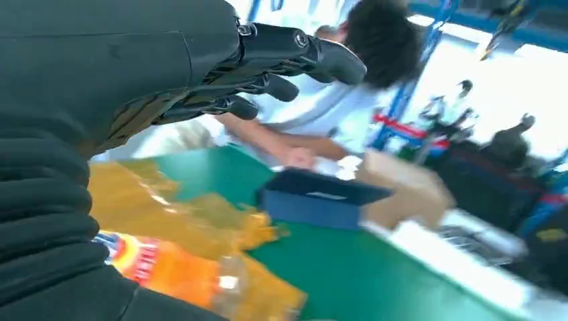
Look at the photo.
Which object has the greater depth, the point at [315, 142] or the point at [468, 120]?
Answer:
The point at [468, 120].
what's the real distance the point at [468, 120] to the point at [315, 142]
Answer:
11.0 ft.
